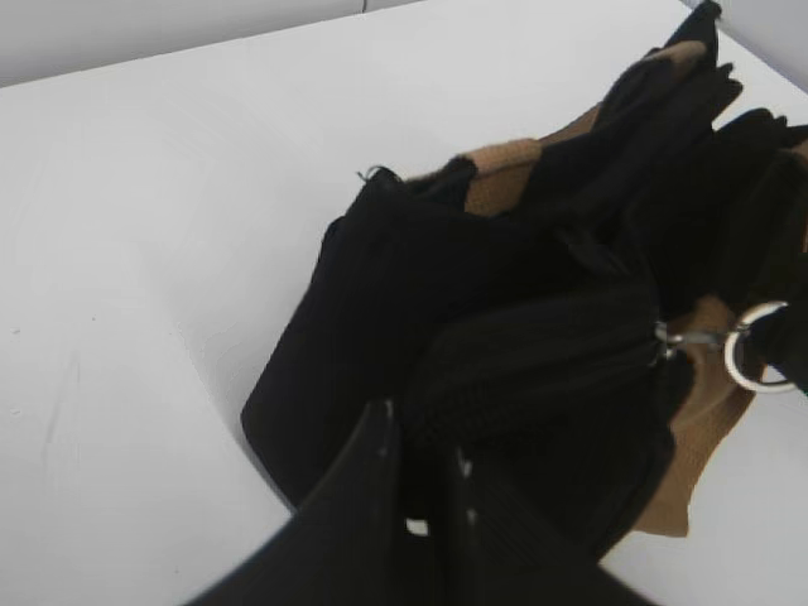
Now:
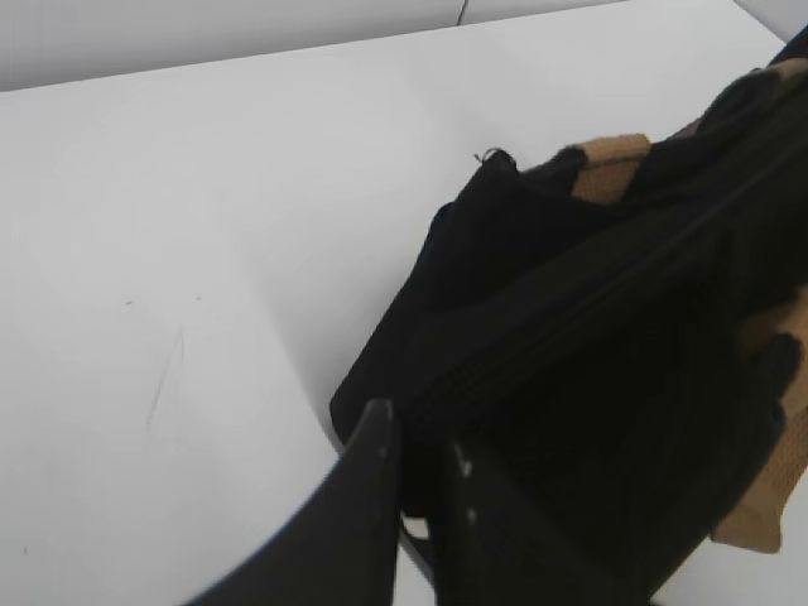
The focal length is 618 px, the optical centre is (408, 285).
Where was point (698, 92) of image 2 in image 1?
[608, 67]
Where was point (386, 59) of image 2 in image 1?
[288, 52]
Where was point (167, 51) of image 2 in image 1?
[50, 57]
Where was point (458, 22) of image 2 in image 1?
[364, 8]
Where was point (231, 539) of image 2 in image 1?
[138, 569]
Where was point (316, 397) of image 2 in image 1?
[226, 408]
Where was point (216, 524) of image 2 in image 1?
[121, 555]
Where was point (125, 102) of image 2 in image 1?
[4, 116]
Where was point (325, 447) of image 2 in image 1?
[237, 461]
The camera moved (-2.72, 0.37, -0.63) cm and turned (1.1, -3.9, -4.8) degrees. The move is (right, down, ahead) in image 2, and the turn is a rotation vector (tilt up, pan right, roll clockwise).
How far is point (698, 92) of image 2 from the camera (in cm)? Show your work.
In image 1: (608, 67)
Lens distortion: small
With the camera's turn undone = (608, 67) rotated by (-1.1, 3.9, 4.8) degrees = (672, 94)
Parallax in x = 672 - 698 = -26 px
Pixels from centre = 672 - 408 = 264 px
Depth = (focal length * move right - pixels from centre * move ahead) / parallax = (618 * (-2.72) - 264 * (-0.63)) / (-26) = (-1680.96 - (-166.32)) / (-26) = -1514.64 / (-26) = 58.3 cm
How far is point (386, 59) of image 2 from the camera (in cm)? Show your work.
In image 1: (288, 52)
Lens distortion: small
With the camera's turn undone = (288, 52) rotated by (-1.1, 3.9, 4.8) degrees = (351, 60)
Parallax in x = 351 - 386 = -35 px
Pixels from centre = 351 - 408 = -57 px
Depth = (focal length * move right - pixels from centre * move ahead) / parallax = (618 * (-2.72) - (-57) * (-0.63)) / (-35) = (-1680.96 - 35.91) / (-35) = -1716.87 / (-35) = 49.1 cm
